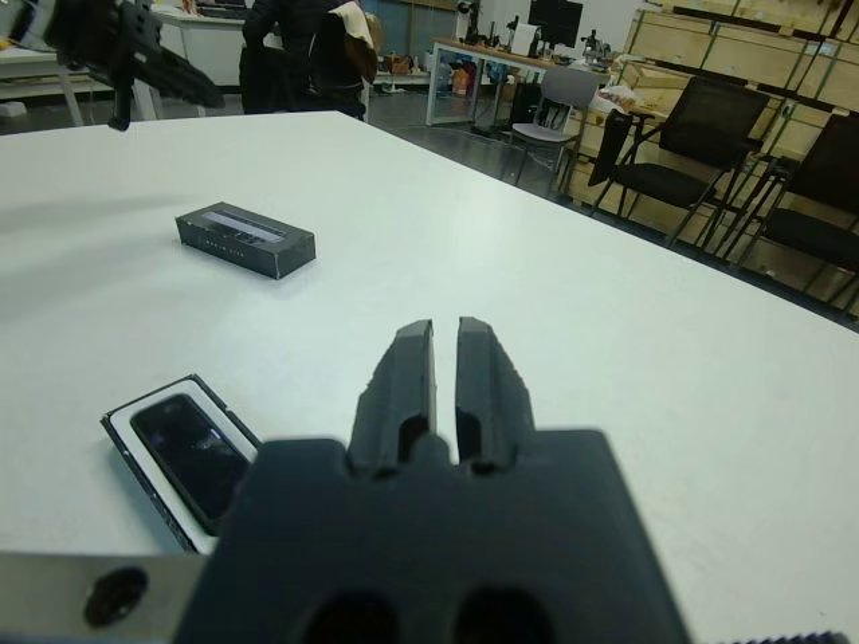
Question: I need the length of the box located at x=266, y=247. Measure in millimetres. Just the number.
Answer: 127

